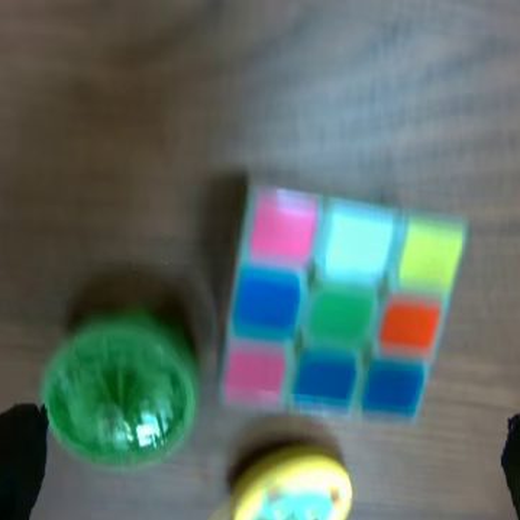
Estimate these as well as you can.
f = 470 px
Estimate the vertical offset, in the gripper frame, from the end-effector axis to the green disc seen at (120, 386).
down by 3.2cm
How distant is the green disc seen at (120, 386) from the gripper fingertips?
7.8cm
